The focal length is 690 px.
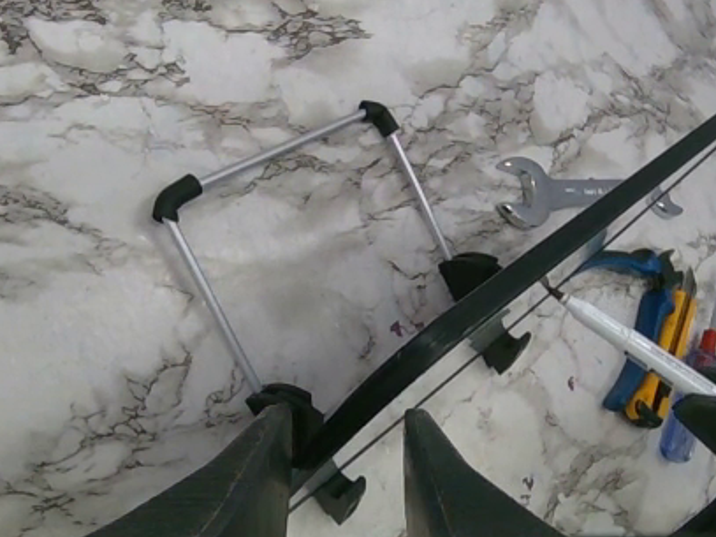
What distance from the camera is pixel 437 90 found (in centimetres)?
43.4

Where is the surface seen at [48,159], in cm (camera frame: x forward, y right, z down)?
(28.9, -12.6, -4.4)

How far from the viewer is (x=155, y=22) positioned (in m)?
0.33

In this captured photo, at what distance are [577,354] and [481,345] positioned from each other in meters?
0.10

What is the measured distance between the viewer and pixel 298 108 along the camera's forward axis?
1.210ft

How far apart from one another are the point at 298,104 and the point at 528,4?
231 millimetres

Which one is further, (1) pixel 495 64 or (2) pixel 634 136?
(2) pixel 634 136

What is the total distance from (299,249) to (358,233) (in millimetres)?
39

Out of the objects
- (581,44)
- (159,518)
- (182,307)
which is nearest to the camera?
(159,518)

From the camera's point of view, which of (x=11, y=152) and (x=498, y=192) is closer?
(x=11, y=152)

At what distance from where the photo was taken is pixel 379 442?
1.170ft

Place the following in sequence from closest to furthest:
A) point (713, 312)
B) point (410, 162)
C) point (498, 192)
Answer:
point (410, 162) < point (498, 192) < point (713, 312)

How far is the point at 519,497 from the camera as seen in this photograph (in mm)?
408

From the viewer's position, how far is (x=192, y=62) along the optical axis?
0.34 m

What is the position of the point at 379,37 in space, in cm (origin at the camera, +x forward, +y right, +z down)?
(41.4, 1.3, -13.3)

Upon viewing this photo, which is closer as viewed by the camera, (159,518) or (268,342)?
(159,518)

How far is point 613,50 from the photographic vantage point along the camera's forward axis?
22.18 inches

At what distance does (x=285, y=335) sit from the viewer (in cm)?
33.7

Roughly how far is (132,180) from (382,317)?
145mm

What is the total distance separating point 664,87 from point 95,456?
1.793ft

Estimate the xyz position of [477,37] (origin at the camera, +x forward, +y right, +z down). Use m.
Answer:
(0.466, 0.079, -0.151)

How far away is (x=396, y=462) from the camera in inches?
14.19

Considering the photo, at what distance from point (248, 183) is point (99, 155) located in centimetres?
7.0
